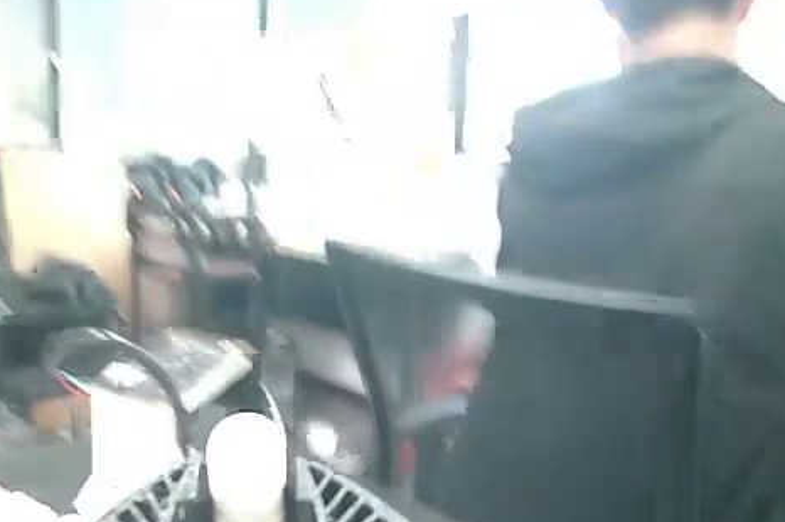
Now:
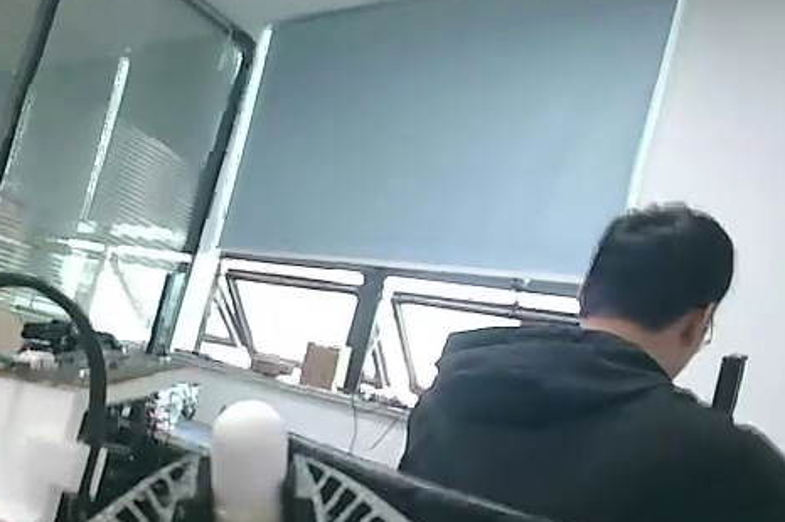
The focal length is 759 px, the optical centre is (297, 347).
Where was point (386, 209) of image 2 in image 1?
out of view
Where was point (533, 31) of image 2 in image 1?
out of view
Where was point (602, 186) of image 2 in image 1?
out of view
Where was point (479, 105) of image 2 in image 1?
out of view
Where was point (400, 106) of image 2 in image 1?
out of view
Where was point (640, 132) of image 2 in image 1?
out of view
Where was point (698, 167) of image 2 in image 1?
out of view
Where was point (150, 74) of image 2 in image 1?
out of view
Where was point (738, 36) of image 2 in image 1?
out of view
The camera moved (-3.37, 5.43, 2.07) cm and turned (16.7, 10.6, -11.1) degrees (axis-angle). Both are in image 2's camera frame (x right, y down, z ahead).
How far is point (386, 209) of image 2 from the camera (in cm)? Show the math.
In image 1: out of view, so can't triangulate
Depth ≈ 264.4 cm
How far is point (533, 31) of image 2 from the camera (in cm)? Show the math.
In image 1: out of view, so can't triangulate
Depth ≈ 249.5 cm
